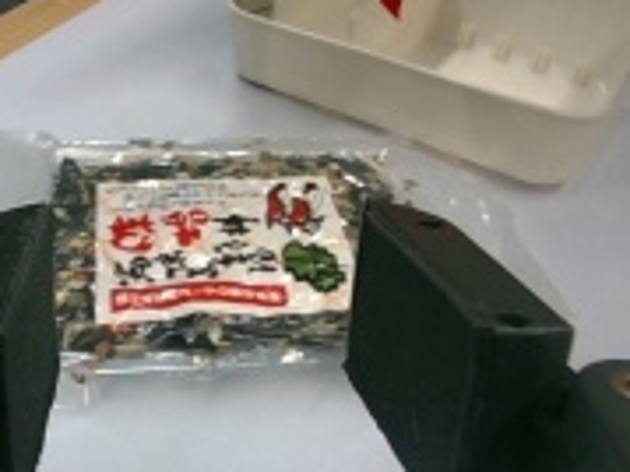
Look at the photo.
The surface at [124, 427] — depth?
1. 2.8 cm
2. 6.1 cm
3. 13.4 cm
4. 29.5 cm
4.
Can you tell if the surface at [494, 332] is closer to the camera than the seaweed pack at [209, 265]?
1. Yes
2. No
1.
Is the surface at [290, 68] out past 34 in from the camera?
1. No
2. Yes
1.
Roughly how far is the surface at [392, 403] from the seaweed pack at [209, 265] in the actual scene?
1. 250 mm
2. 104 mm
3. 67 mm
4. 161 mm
1.
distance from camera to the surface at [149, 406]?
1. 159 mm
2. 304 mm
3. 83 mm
2.
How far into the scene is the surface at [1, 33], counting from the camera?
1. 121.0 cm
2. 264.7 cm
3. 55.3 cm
3.
